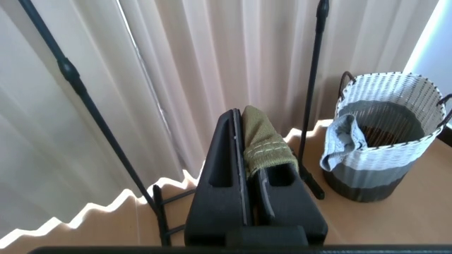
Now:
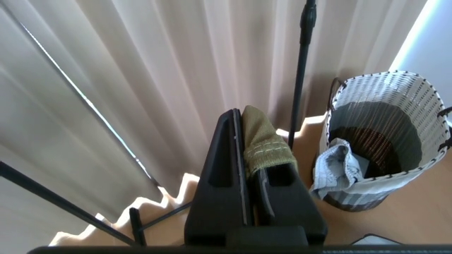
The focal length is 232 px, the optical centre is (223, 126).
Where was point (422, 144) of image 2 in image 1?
[425, 133]
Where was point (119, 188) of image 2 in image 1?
[148, 162]
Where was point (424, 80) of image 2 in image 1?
[426, 80]
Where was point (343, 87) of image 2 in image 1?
[353, 82]
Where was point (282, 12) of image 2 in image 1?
[302, 14]
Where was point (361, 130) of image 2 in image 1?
[371, 130]
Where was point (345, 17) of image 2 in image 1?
[355, 25]
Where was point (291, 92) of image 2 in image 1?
[305, 89]
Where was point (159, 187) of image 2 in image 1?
[183, 169]
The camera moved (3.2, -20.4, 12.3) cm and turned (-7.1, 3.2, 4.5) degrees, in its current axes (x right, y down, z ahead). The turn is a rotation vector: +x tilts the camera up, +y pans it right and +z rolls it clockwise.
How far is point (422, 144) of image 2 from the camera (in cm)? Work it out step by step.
Same point in image 1: (425, 133)
Lens distortion: small
With the camera's turn undone = (425, 133) rotated by (7.1, -3.2, -4.5) degrees = (404, 90)
Parallax in y = 90 - 144 = -54 px
Pixels from centre = 90 - 126 = -36 px
Depth = (focal length * move down - pixels from centre * move ahead) / parallax = (232 * (-20.4) - (-36) * 12.3) / (-54) = (-4732.8 - (-442.8)) / (-54) = -4290 / (-54) = 79.4 cm
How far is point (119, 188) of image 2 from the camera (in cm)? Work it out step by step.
Same point in image 1: (148, 162)
Lens distortion: small
With the camera's turn undone = (148, 162) rotated by (7.1, -3.2, -4.5) degrees = (136, 140)
Parallax in y = 140 - 188 = -48 px
Pixels from centre = 140 - 126 = 14 px
Depth = (focal length * move down - pixels from centre * move ahead) / parallax = (232 * (-20.4) - 14 * 12.3) / (-48) = (-4732.8 - 172.2) / (-48) = -4905 / (-48) = 102.2 cm
